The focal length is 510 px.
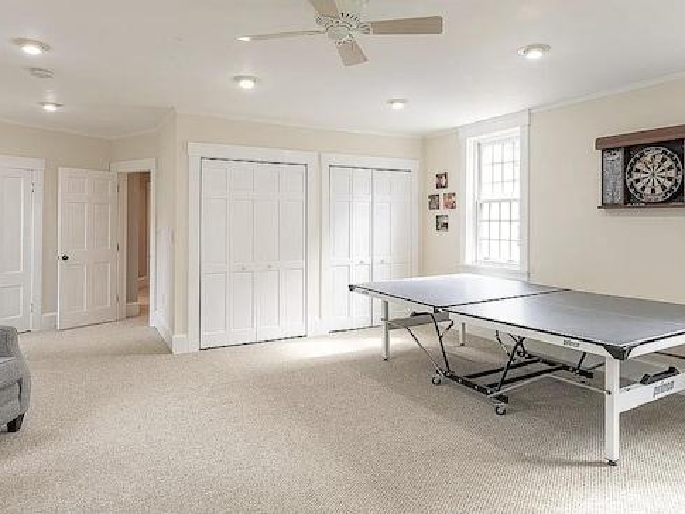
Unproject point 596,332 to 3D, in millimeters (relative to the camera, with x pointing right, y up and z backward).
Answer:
(1342, -399, -2651)

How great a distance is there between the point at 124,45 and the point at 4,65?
1.08 metres

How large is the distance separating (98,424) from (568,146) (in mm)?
4205

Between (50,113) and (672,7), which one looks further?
(50,113)

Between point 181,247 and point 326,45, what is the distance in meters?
2.57

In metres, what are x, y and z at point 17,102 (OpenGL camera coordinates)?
(-2.91, 1.39, -4.68)

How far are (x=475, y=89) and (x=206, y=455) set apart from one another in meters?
3.30

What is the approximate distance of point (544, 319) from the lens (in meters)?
3.00

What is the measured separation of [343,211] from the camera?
227 inches

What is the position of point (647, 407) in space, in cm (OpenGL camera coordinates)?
(206, -102, -338)

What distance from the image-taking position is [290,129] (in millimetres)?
5384

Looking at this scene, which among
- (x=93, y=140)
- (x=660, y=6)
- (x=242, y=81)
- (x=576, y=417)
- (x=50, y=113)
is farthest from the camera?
(x=93, y=140)

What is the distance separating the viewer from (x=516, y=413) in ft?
10.8

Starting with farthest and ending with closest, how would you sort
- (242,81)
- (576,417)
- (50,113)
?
1. (50,113)
2. (242,81)
3. (576,417)

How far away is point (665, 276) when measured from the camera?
3730 mm

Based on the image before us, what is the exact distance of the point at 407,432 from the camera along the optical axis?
119 inches

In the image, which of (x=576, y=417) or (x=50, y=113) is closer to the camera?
(x=576, y=417)

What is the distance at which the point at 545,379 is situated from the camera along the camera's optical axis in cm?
396

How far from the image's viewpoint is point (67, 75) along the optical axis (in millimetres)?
3804

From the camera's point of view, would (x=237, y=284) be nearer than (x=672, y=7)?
No

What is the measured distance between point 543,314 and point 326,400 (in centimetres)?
157

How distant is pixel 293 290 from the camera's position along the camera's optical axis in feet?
18.1

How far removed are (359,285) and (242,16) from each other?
8.31ft
